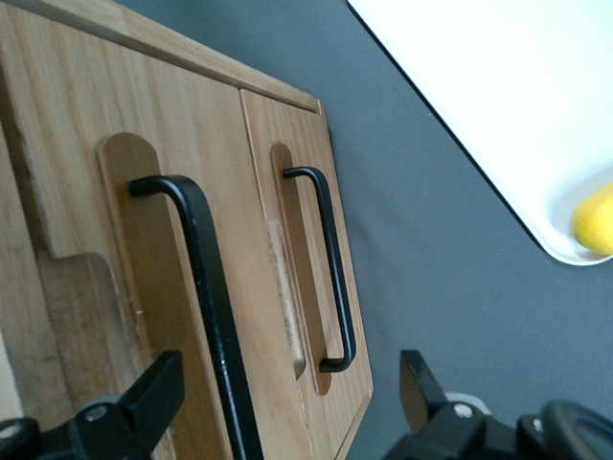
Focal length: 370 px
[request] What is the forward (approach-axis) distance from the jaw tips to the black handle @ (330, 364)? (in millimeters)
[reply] 139 millimeters
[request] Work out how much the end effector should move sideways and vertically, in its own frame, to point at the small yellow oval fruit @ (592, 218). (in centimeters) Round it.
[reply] right 23 centimeters; up 5 centimeters
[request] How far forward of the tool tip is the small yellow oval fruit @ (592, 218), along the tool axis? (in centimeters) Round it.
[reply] 14 centimeters
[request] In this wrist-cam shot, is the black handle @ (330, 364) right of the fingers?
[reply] yes
